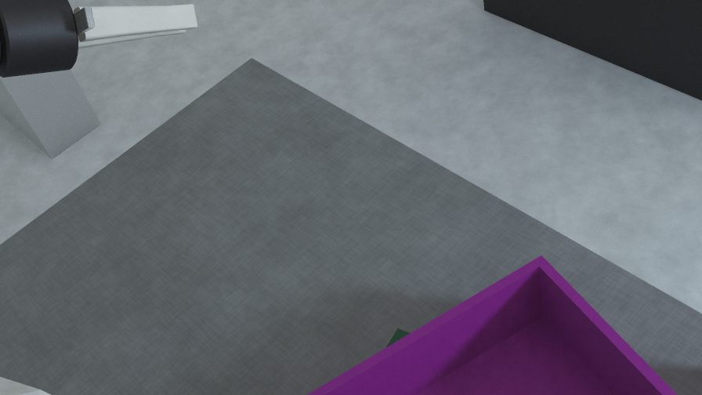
Seen from the camera, of the spot at pixel (287, 107) and the spot at pixel (19, 21) the further one is the spot at pixel (287, 107).
As the crow flies, the spot at pixel (313, 248) to the spot at pixel (355, 313) is 0.092 m.
The scene depth at the spot at pixel (313, 248) is 0.849 m.
In the depth comparison of the spot at pixel (566, 360) and the spot at pixel (659, 34), the closer one is the spot at pixel (566, 360).
In the real scene, the spot at pixel (504, 371) and the spot at pixel (566, 360) are separated by 0.051 m, point to point.
The depth of the spot at pixel (504, 371) is 0.714 m.
The distance from the camera to the spot at pixel (355, 313) is 0.788 m.
